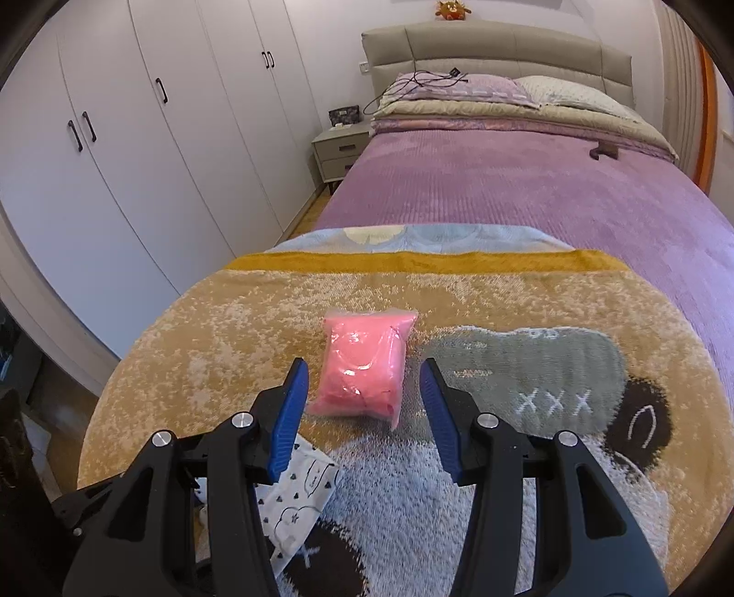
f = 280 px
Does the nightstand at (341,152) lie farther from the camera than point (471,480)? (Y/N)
Y
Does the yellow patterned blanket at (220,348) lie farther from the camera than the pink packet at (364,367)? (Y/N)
Y
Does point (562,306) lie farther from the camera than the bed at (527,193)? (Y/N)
N
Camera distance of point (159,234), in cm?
approximately 79 centimetres
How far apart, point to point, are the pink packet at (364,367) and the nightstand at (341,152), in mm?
approximately 1837 millimetres
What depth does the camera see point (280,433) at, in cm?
approximately 8 centimetres
